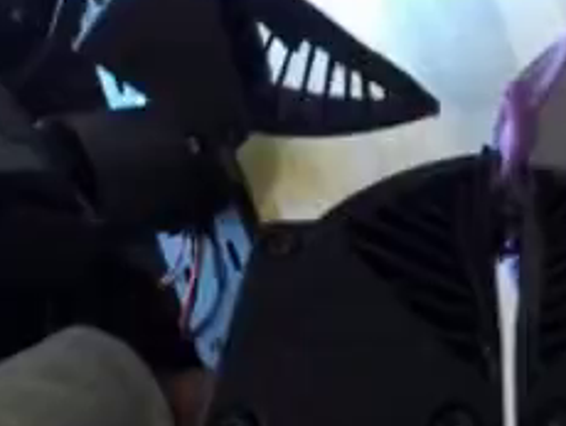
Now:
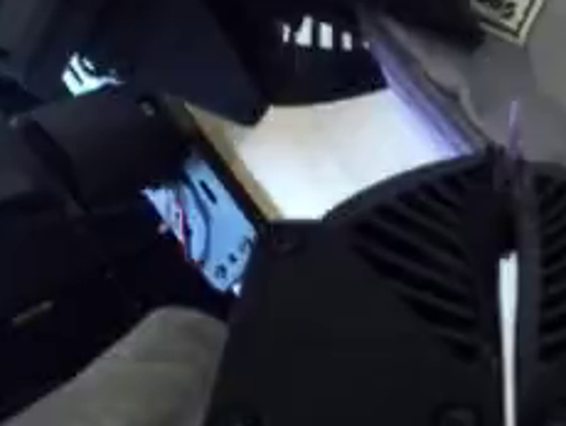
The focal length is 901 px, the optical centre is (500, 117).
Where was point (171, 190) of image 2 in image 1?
[189, 240]
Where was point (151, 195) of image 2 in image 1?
[164, 241]
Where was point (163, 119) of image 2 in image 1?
[209, 161]
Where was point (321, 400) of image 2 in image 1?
on the gripper
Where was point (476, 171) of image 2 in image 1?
on the gripper
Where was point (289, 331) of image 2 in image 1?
on the gripper
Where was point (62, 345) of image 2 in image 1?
out of view
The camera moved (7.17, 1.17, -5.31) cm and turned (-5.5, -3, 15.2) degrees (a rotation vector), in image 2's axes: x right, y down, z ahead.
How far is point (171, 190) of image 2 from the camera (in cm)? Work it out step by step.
Same point in image 1: (189, 240)
Lens distortion: small
Corrected for the turn = (189, 240) rotated by (5.5, 3, -15.2) degrees = (274, 221)
Shift in x = 274 − 171 = 103 px
Pixels from centre = 274 − 500 = -226 px
Depth = (focal length × move right − pixels from centre × move ahead) ÷ shift = (901 × 7.17 − (-226) × (-5.31)) ÷ 103 = (6460.17 − 1200.06) ÷ 103 = 5260.11 ÷ 103 = 51.1 cm
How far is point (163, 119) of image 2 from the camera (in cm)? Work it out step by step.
Same point in image 1: (209, 161)
Lens distortion: small
Corrected for the turn = (209, 161) rotated by (5.5, 3, -15.2) degrees = (271, 143)
Shift in x = 271 − 163 = 108 px
Pixels from centre = 271 − 500 = -229 px
Depth = (focal length × move right − pixels from centre × move ahead) ÷ shift = (901 × 7.17 − (-229) × (-5.31)) ÷ 108 = (6460.17 − 1215.99) ÷ 108 = 5244.18 ÷ 108 = 48.6 cm
